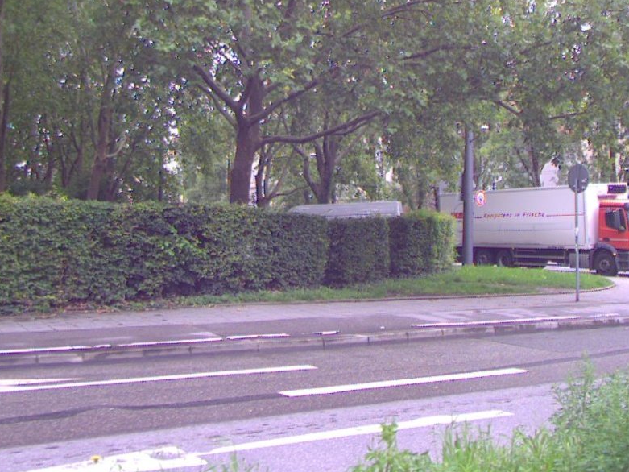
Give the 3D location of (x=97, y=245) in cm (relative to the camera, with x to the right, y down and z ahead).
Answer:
(-372, 16, 1350)

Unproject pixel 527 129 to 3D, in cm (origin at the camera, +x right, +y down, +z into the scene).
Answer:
(489, -236, 1830)

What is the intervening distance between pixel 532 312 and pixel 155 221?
22.4ft

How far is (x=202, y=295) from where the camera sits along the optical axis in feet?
47.4

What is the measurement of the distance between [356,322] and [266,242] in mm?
4740

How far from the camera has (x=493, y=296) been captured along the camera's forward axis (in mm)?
16686

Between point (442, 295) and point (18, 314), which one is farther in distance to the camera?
point (442, 295)

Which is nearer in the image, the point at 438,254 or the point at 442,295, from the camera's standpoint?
the point at 442,295

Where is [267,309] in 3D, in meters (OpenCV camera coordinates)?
(-0.79, 1.18, 13.20)

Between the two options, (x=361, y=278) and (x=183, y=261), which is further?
(x=361, y=278)

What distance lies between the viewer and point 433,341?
10870mm

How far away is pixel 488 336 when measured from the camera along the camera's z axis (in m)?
11.6

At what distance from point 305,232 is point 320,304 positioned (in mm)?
3554

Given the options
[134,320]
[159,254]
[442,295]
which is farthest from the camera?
[442,295]

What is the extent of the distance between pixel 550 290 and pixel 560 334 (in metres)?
6.52

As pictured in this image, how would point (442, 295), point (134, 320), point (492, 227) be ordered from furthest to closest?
point (492, 227), point (442, 295), point (134, 320)

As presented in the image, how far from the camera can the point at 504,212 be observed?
120 feet

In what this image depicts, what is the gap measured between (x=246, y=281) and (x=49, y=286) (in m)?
4.15

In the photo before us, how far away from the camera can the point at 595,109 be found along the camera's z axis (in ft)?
53.4

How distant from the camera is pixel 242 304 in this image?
1375 cm

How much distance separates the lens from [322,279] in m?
19.0

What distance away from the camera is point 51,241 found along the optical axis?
12966 millimetres

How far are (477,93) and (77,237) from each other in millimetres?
11019
